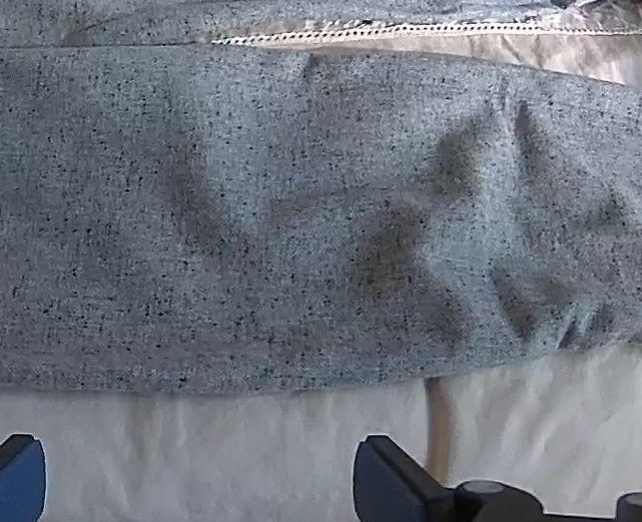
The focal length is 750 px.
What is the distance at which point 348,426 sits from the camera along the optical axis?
1.053ft

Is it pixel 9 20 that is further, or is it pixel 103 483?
pixel 9 20

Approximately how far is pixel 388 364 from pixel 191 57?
0.631 feet

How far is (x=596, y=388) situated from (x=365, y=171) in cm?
15.8

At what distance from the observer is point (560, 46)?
0.446m

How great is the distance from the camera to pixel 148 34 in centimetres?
39.4

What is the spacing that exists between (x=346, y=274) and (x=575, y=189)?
0.139 meters

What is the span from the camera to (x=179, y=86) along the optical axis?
1.227ft

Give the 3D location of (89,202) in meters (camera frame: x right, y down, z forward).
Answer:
(-0.112, -0.029, 0.349)

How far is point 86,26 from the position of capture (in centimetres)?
39.9

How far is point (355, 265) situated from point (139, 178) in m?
0.114

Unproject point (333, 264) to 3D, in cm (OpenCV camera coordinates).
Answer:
(0.6, 0.2, 35.0)

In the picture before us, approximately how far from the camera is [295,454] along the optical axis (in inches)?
12.37

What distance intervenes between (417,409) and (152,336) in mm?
123

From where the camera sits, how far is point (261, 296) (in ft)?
1.117

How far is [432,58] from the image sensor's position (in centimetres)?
40.7

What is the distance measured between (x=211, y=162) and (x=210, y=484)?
15.4cm

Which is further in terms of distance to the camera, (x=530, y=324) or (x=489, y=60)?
(x=489, y=60)

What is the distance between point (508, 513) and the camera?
9.8 cm

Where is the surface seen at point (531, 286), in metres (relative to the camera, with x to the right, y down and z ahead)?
(0.103, 0.012, 0.351)
